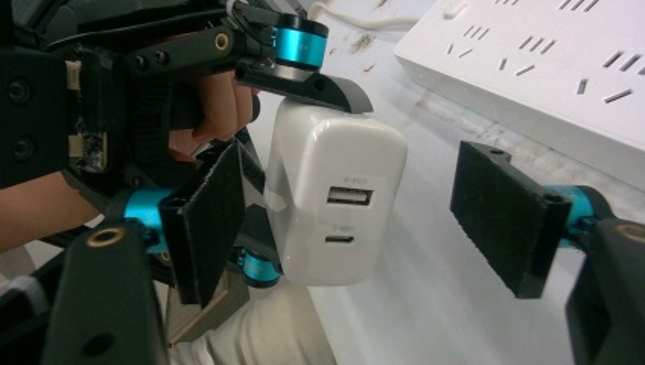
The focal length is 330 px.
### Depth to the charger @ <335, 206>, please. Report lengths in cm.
Looks like 8.4 cm.

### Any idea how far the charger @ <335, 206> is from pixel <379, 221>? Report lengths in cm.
Around 1.3 cm.

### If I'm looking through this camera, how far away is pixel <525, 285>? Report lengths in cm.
Approximately 7.6 cm.

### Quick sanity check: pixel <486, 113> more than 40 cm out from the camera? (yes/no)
no

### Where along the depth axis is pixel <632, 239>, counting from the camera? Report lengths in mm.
Depth: 62 mm.

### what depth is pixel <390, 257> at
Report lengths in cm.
The camera is 18.8 cm from pixel <390, 257>.

